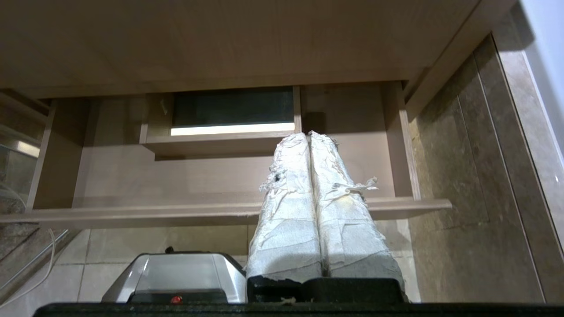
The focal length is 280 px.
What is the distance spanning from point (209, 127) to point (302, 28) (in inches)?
18.15

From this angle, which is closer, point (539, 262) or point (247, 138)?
point (539, 262)

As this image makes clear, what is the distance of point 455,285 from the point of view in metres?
0.69

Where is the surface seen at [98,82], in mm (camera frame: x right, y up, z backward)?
(-398, 168, -609)

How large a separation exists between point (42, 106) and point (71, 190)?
229mm

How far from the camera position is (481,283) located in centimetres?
59.1

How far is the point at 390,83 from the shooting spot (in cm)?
73.5

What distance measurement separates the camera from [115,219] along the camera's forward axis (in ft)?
1.92

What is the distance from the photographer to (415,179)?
0.64m

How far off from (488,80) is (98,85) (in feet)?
2.63

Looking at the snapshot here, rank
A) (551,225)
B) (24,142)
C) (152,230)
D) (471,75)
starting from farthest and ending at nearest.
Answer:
(152,230)
(24,142)
(471,75)
(551,225)

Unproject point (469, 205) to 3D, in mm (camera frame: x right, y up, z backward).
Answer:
(410, -99, -614)

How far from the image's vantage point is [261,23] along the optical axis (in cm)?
46.1

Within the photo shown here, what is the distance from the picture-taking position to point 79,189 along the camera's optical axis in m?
0.78

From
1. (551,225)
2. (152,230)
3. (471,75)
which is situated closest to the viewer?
(551,225)

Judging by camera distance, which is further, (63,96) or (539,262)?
(63,96)

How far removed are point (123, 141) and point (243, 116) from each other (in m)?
0.35

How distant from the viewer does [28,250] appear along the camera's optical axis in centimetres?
91.1

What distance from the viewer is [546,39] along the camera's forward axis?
1.610ft

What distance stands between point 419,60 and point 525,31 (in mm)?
175

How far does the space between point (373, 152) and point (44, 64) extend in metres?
0.76

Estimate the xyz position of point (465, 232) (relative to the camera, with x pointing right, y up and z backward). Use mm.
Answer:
(415, -165, -635)

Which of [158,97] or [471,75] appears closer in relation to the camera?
[471,75]
